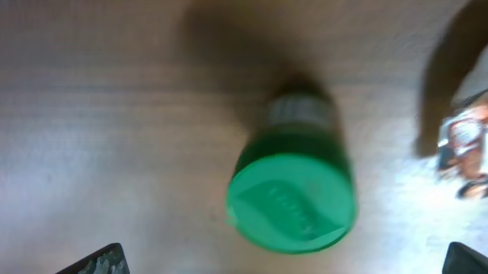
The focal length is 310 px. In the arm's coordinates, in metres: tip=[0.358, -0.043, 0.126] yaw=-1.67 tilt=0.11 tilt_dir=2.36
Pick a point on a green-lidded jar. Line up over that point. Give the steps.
Green-lidded jar: at (291, 195)
Where the gripper would land: (295, 168)
Gap right in the image ~ -0.001 m
Gap up in the image ~ -0.016 m
Image right, in the arm's axes = (cos(yaw), sin(yaw)) = (cos(-1.67), sin(-1.67)) = (-0.099, -0.995)
Image up, in the arm's axes = (-sin(yaw), cos(yaw)) = (0.995, -0.099)
Move = gap right * image right + gap up * image up = -0.001 * (-0.099, -0.995) + (-0.016) * (0.995, -0.099) = (-0.016, 0.003) m
Goal = tip + move = (0.358, -0.043) + (-0.016, 0.003) = (0.342, -0.040) m
Length of the move = sqrt((-0.016)**2 + 0.003**2) = 0.016 m
Lined up to begin with (within 0.02 m)? 0.016 < 0.02, so yes
